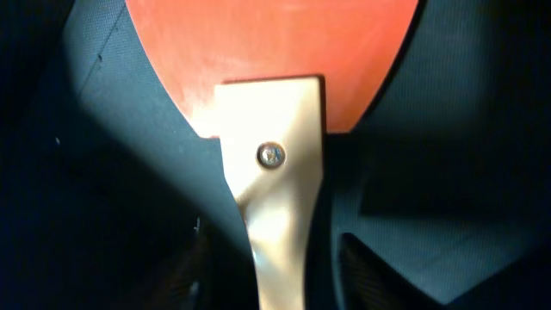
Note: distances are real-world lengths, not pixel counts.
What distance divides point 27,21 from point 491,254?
18.9cm

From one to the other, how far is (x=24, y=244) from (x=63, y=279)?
0.02 m

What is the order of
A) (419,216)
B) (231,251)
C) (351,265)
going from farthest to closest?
(231,251), (419,216), (351,265)

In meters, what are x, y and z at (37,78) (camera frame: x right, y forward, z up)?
(-0.099, 0.116, 0.032)

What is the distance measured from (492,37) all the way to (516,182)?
5.0cm

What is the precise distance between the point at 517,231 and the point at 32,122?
0.670 feet

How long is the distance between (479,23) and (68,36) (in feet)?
0.49

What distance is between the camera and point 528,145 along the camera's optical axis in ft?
0.30

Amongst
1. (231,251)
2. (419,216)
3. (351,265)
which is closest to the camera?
(351,265)

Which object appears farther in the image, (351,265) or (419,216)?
(419,216)

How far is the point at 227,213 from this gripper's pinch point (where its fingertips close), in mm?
34

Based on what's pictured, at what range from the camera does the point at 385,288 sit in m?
0.06

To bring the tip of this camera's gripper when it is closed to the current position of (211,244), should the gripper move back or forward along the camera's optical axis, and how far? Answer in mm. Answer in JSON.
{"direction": "forward", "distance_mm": 32}

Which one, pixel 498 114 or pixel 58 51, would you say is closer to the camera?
pixel 498 114

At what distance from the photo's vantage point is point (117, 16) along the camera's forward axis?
0.11 m

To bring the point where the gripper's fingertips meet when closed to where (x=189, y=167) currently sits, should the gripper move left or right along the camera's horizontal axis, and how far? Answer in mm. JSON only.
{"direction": "left", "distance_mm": 35}

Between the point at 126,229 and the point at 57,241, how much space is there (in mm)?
26

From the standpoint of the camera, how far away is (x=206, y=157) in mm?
116

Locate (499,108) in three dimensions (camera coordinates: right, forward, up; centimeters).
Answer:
(7.4, 9.0, 1.5)

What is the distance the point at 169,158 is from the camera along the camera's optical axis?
0.391 ft

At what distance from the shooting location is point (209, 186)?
0.12 metres

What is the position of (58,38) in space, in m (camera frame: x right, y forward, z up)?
(-0.087, 0.112, 0.047)

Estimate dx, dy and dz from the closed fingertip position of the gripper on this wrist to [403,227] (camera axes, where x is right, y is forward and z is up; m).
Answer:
(0.051, 0.012, 0.006)

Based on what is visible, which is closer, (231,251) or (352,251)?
(352,251)

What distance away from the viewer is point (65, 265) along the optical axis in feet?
0.34

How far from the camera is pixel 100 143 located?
124mm

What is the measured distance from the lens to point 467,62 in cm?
8.9
